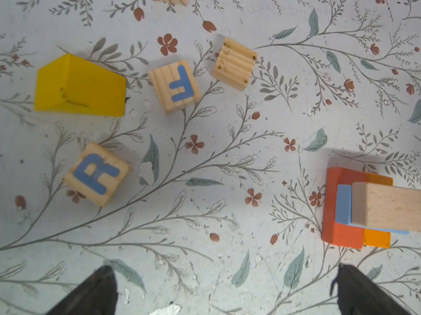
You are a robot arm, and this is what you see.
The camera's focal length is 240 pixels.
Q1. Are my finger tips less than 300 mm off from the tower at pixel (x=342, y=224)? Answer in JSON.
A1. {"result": true}

